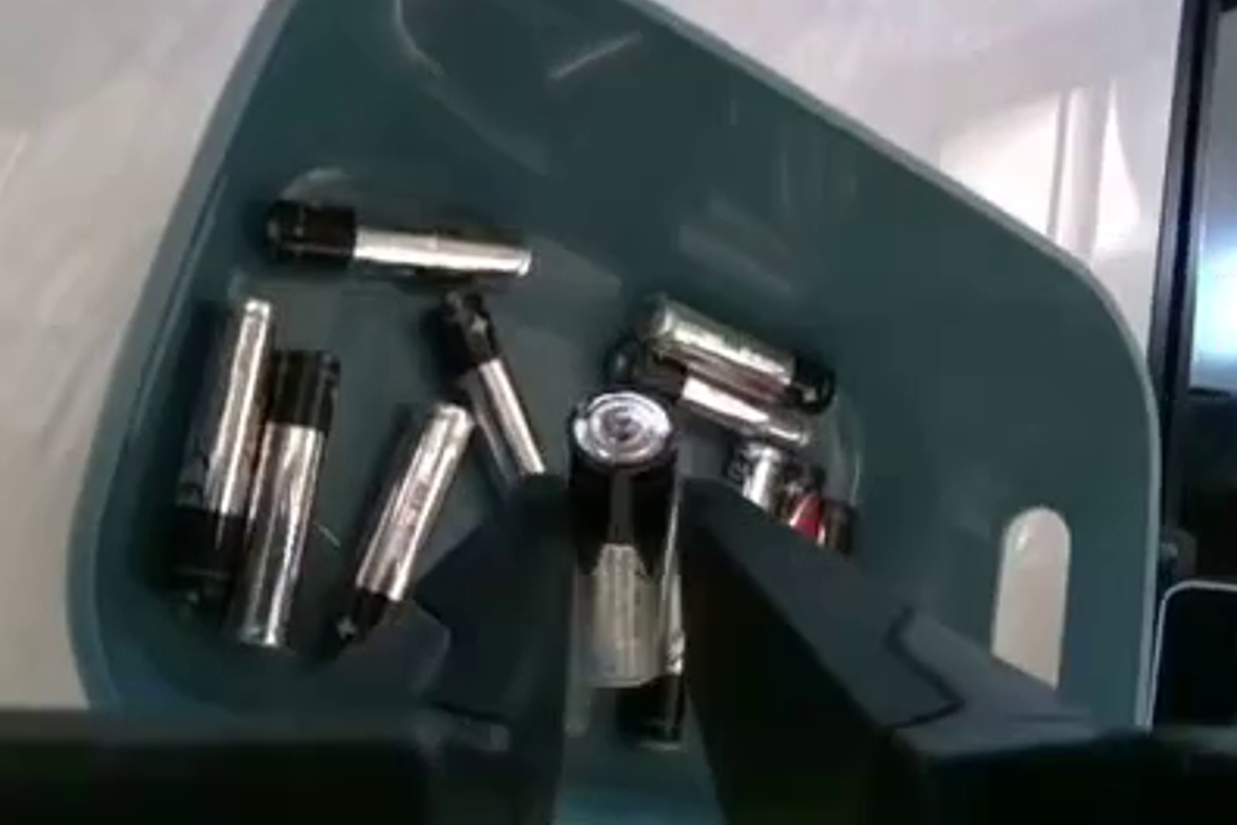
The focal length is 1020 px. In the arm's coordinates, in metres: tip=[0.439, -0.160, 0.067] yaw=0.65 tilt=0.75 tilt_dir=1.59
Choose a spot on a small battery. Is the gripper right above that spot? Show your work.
Small battery: pixel (298, 370)
Where the gripper would land: (397, 546)
Gap right in the image ≈ -0.017 m
Gap up in the image ≈ 0.026 m
Image right, in the arm's axes = (cos(yaw), sin(yaw)) = (cos(0.65), sin(0.65)) = (0.796, 0.605)
Image up, in the arm's axes = (-sin(yaw), cos(yaw)) = (-0.605, 0.796)
Move = gap right × image right + gap up × image up = -0.017 × (0.796, 0.605) + 0.026 × (-0.605, 0.796) = (-0.029, 0.010) m
New position = tip + move = (0.439, -0.160) + (-0.029, 0.010) = (0.410, -0.150) m
Distance to move = √((-0.029)² + 0.010²) = 0.031 m
Lined up (within 0.02 m)? 0.031 ≥ 0.02, so no
